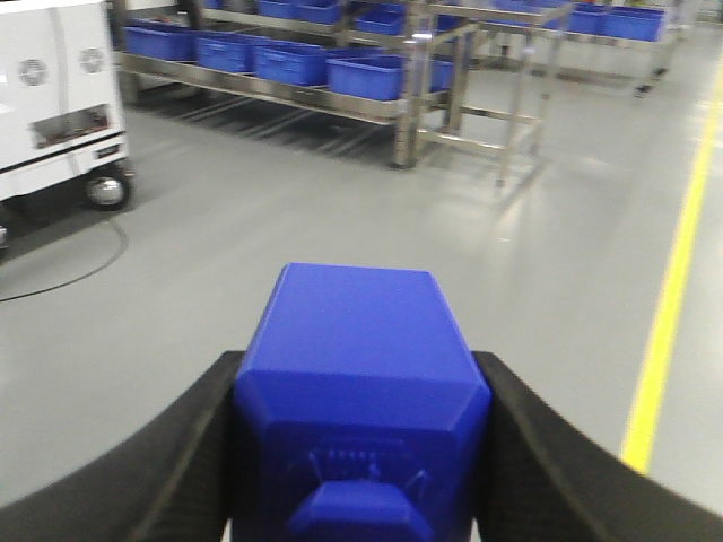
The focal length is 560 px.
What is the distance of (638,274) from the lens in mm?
2080

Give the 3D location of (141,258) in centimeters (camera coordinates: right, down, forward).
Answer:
(-80.6, 2.1, 205.7)

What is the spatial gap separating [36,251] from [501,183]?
2017mm

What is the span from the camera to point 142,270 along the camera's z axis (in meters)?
1.98

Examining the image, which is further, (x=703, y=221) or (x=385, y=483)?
(x=703, y=221)

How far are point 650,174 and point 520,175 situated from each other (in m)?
0.70

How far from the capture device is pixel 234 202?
2.49 metres

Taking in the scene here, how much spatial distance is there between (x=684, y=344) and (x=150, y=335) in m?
1.62

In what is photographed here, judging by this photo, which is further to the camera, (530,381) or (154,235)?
(154,235)

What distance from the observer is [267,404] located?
0.309 feet

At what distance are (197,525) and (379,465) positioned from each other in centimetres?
2.9

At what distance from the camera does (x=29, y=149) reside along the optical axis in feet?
6.51

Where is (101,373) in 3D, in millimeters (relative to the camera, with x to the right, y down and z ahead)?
(-705, 328, 1523)

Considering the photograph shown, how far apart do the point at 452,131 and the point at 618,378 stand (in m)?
2.09

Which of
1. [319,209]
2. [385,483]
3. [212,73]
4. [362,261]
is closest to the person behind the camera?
[385,483]

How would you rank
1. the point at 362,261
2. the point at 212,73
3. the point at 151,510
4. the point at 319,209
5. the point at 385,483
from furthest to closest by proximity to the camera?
1. the point at 212,73
2. the point at 319,209
3. the point at 362,261
4. the point at 385,483
5. the point at 151,510

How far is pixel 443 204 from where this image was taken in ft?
8.37

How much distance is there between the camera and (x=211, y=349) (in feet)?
5.35

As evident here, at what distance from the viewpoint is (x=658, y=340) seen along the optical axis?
1746mm

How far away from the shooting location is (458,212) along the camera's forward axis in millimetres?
2476

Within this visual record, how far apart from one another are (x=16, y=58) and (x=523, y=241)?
6.335 ft

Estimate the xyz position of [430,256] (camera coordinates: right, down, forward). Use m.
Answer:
(0.265, 0.018, 2.139)

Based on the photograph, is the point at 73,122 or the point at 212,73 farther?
the point at 212,73
